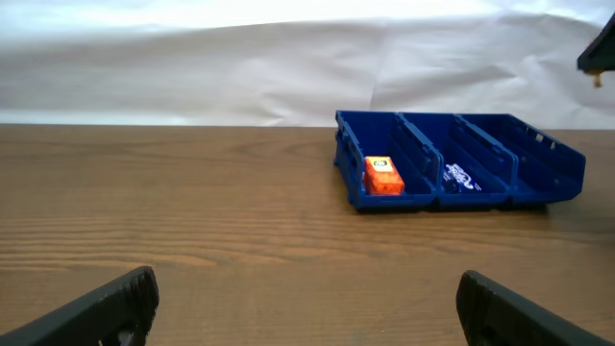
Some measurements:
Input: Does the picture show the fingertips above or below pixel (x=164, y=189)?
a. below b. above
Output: a
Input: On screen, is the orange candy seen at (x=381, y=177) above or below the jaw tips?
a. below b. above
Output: b
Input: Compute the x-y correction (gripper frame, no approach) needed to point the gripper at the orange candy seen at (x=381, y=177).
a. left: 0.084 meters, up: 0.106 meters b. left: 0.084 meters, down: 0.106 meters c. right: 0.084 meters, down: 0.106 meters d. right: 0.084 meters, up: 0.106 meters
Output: c
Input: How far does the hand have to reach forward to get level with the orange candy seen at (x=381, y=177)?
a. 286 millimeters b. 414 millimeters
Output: a
